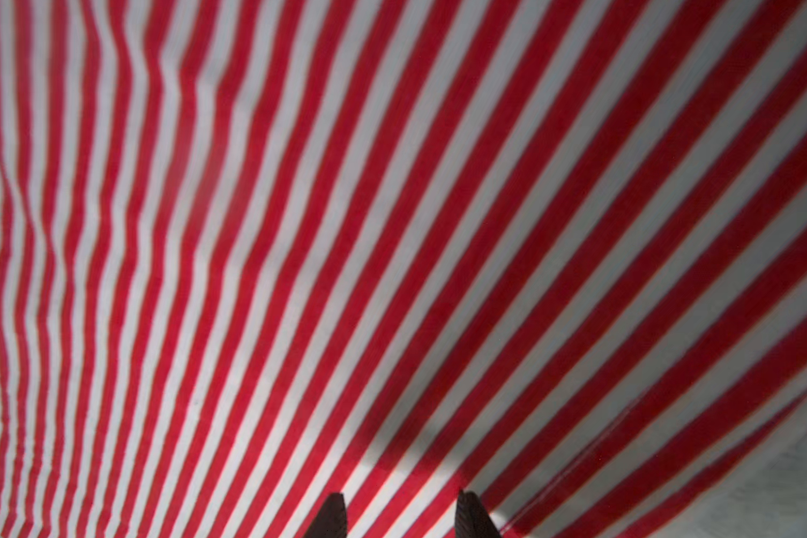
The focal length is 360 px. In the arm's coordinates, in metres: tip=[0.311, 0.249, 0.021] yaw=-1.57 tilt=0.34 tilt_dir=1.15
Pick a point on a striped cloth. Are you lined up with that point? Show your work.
Striped cloth: pixel (397, 247)
Where the gripper would land: (410, 458)
Offset right in the picture: about -0.004 m
Offset up in the picture: about 0.061 m
Picture right, in the arm's axes = (cos(yaw), sin(yaw)) = (cos(-1.57), sin(-1.57)) = (0.001, -1.000)
Picture up, in the arm's axes = (-sin(yaw), cos(yaw)) = (1.000, 0.001)
Move = offset right * picture right + offset up * picture up = -0.004 * (0.001, -1.000) + 0.061 * (1.000, 0.001) = (0.061, 0.004) m
Target = tip + move = (0.311, 0.249) + (0.061, 0.004) = (0.372, 0.253) m
Length of the move = sqrt(0.061^2 + 0.004^2) = 0.061 m
Lined up (within 0.02 m)? 0.061 >= 0.02, so no
